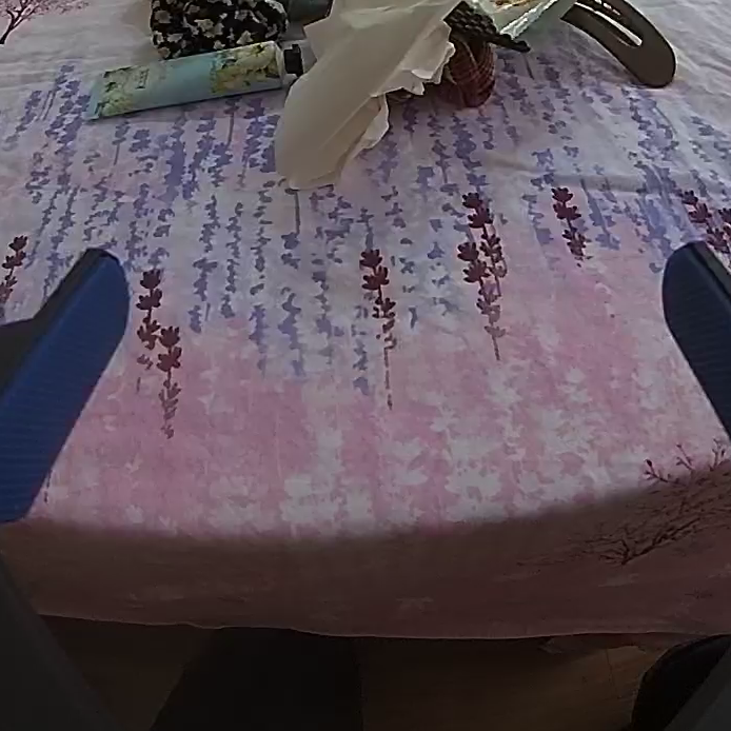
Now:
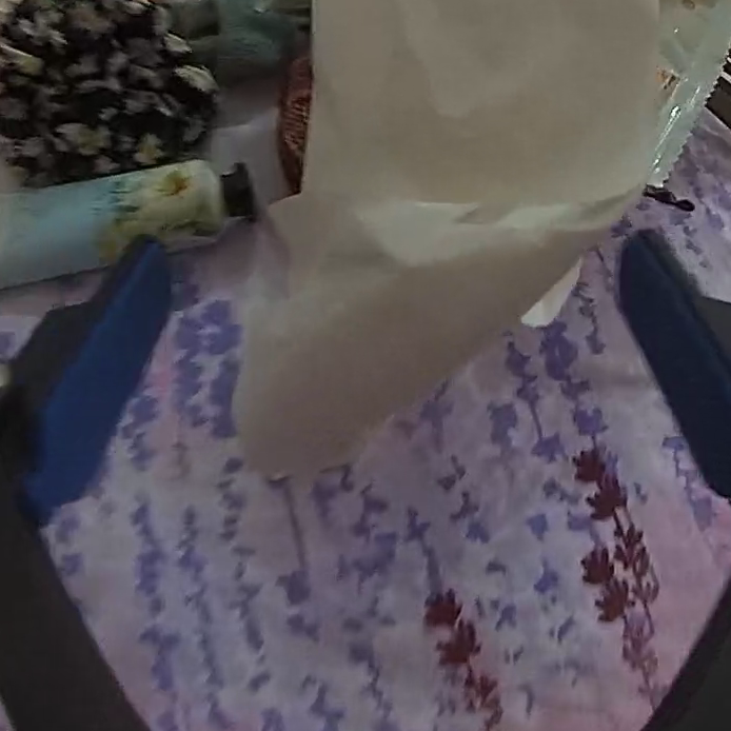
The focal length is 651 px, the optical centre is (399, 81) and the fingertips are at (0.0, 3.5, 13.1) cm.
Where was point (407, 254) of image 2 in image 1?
[360, 25]
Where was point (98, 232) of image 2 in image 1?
[212, 72]
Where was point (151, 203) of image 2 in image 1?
[243, 57]
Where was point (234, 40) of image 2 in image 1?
out of view
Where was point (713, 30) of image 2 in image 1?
out of view
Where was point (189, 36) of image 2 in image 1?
out of view
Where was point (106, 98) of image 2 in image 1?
[224, 8]
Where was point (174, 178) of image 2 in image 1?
[257, 47]
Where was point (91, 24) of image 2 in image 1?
out of view
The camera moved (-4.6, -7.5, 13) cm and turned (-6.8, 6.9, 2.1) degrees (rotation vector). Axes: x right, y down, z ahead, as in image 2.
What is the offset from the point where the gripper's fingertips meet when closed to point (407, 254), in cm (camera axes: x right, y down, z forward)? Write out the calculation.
Same point in image 1: (360, 25)
Lens distortion: small
Corrected for the turn = (360, 25) rotated by (6.8, -6.9, -2.1) degrees = (275, -53)
Shift in y = -53 - 254 = -307 px
Pixels from centre = -53 - 81 = -134 px
Depth = (focal length * move down - pixels from centre * move ahead) / shift = (651 * (-7.5) - (-134) * 13) / (-307) = (-4882.5 - (-1742)) / (-307) = -3140.5 / (-307) = 10.2 cm
Right of the camera = (x - centre x) * depth / focal length = (407 - 399) * 10.2 / 651 = 0.1 cm
Down from the camera = (y - centre y) * depth / focal length = (254 - 81) * 10.2 / 651 = 2.7 cm
From the fingertips = (right, down, depth) - fingertips = (0.1, 2.7, 10.2) - (0.0, 3.5, 13.1) = (0.1, -0.8, -2.9) cm
If I closed now, would that point be between the fingertips? maybe
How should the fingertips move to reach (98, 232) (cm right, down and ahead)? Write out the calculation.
Same point in image 1: (212, 72)
Lens distortion: significant, but it mostly cancels in the depth
Corrected for the turn = (212, 72) rotated by (6.8, -6.9, -2.1) degrees = (120, 1)
Shift in y = 1 - 232 = -231 px
Pixels from centre = 1 - 81 = -80 px
Depth = (focal length * move down - pixels from centre * move ahead) / shift = (651 * (-7.5) - (-80) * 13) / (-231) = (-4882.5 - (-1040)) / (-231) = -3842.5 / (-231) = 16.6 cm
Right of the camera ≈ -8.5 cm
Down from the camera ≈ 4.3 cm
From the fingertips = (right, down, depth) - fingertips = (-8.5, 4.3, 16.6) - (0.0, 3.5, 13.1) = (-8.5, 0.8, 3.5) cm
If I closed now, would that point be between the fingertips? no
